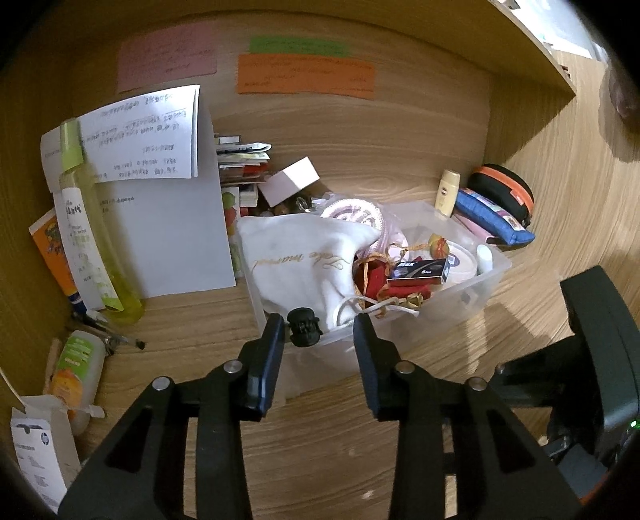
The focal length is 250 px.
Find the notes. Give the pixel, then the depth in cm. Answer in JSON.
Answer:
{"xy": [306, 74], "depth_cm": 27.5}

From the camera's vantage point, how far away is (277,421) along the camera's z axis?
0.151 meters

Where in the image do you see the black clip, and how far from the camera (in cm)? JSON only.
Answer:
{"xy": [304, 326], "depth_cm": 12.6}

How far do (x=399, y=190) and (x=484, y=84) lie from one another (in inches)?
13.27

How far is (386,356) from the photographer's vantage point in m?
0.085

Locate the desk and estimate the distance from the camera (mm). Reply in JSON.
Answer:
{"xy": [328, 452], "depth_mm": 132}

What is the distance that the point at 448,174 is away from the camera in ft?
1.322

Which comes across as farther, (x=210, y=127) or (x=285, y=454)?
(x=210, y=127)

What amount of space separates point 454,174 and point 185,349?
49.3cm

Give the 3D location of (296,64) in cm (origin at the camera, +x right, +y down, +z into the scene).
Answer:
(-3.3, -27.0, 26.2)

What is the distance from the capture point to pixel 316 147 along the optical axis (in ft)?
1.130

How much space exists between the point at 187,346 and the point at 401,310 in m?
0.189

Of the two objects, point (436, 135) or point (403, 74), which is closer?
point (403, 74)

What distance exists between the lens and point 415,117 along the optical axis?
359mm

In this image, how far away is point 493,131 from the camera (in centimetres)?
39.7

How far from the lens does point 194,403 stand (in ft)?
0.207

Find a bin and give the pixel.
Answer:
(498, 266)

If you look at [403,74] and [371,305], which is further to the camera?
[403,74]

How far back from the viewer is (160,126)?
0.129 m

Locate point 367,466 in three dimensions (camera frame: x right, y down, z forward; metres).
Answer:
(0.033, 0.143, 0.122)

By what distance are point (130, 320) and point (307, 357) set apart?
0.212 meters
